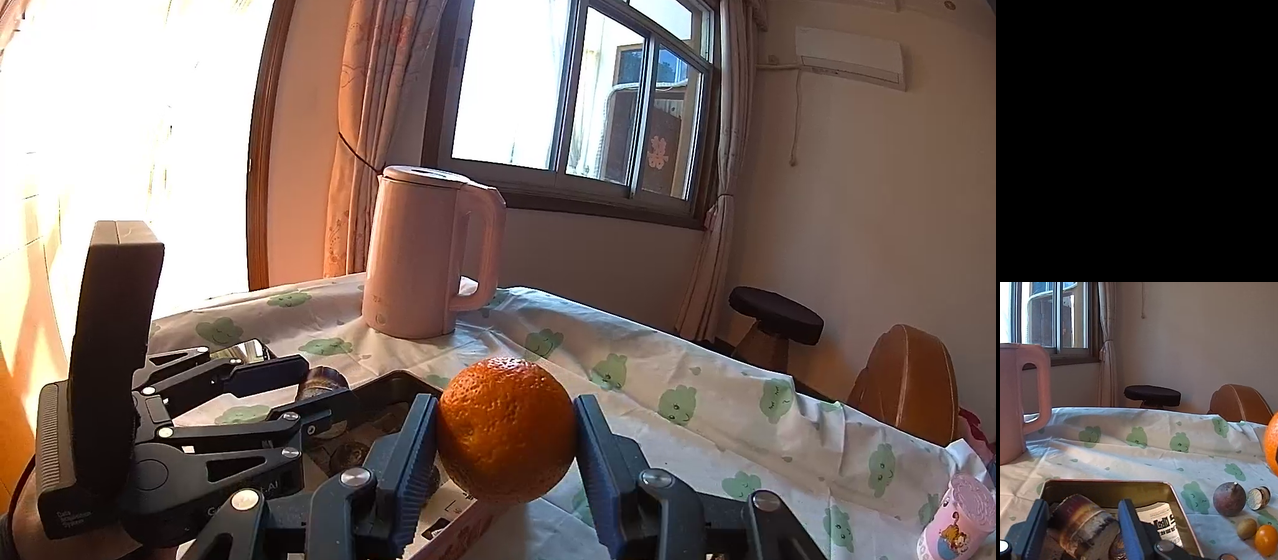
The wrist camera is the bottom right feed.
What is the direct line distance between the metal tin box seen at (1107, 488) and the brownish small fruit seen at (1247, 529)? (in cm) Answer in JSON.
Answer:
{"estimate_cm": 18.7}
Is pixel (1190, 376) more in the foreground than the purple passion fruit seen at (1229, 500)? Answer in JSON.
Answer:
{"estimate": false}
Say whether the cut cane stub seen at (1257, 497) is located less than 10 cm from the camera that shot this. Answer in JSON.
Answer:
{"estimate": false}
quick check: the brownish small fruit seen at (1247, 529) or the table seen at (1124, 442) closer to cam? Answer in JSON.
Answer:
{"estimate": "brownish small fruit"}
